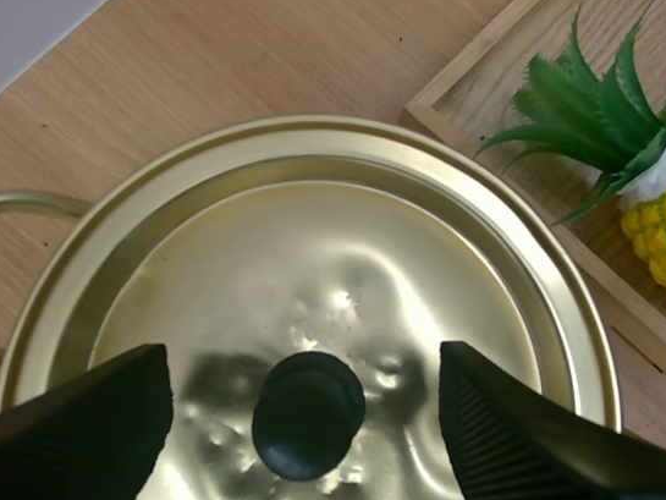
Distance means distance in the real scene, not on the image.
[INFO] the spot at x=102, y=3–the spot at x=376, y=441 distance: 24cm
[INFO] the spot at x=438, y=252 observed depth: 14cm
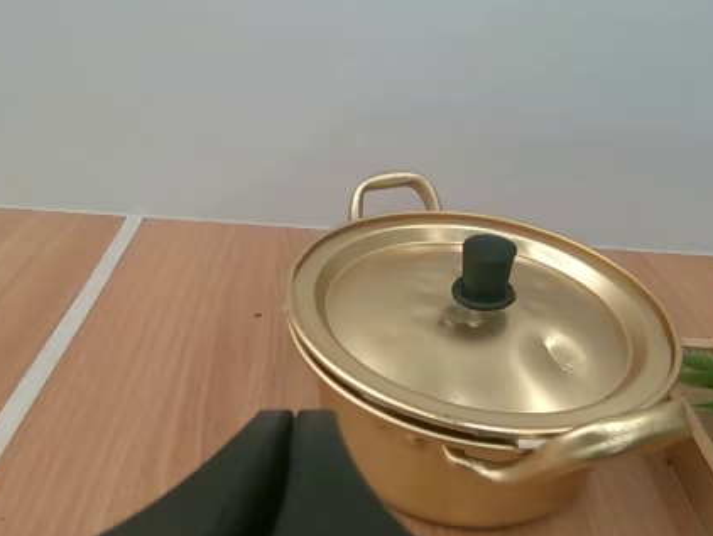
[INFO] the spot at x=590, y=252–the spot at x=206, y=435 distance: 21cm
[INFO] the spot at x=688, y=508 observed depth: 29cm
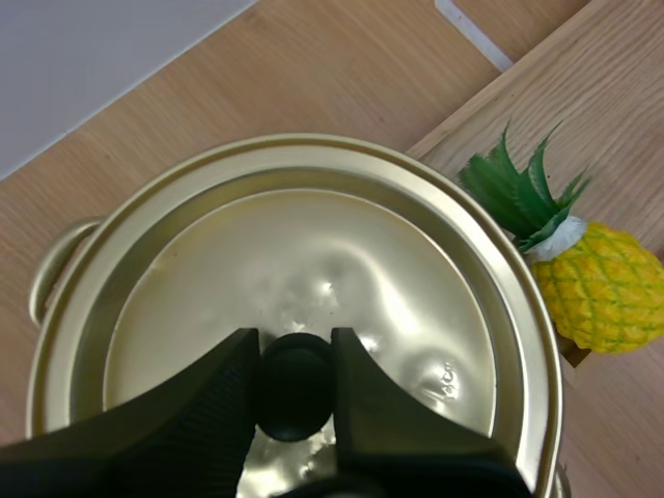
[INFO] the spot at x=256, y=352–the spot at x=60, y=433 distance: 6cm
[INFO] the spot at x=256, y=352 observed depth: 12cm
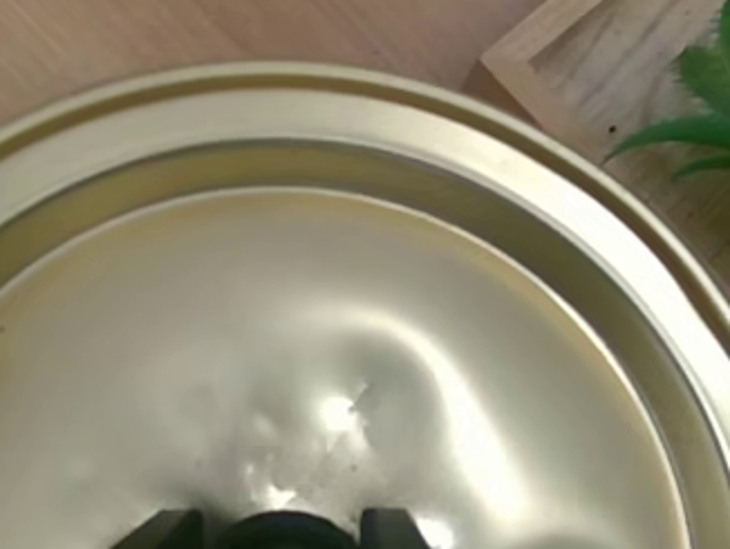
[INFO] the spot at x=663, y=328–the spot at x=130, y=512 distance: 9cm
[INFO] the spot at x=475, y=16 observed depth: 23cm
